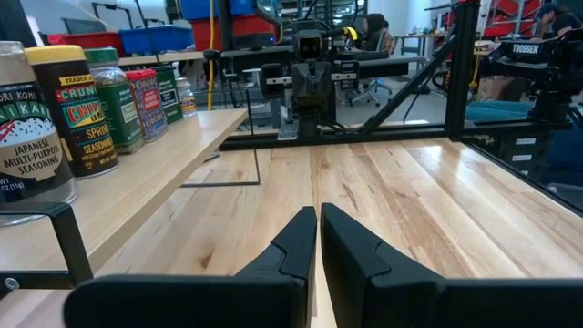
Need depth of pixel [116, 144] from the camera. I'd say 0.309 meters.
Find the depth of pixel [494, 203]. It's 0.439 meters away.
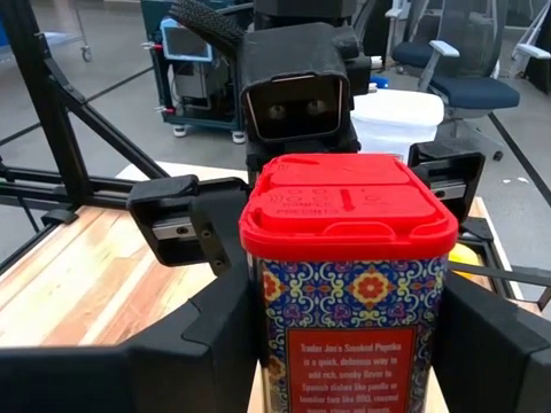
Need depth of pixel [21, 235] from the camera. I'd say 1.862 meters.
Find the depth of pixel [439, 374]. It's 0.085 meters away.
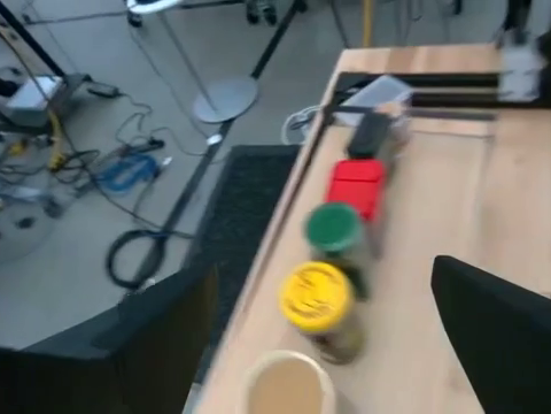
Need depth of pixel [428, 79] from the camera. I'd say 0.679 meters.
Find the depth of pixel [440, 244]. It's 0.359 meters away.
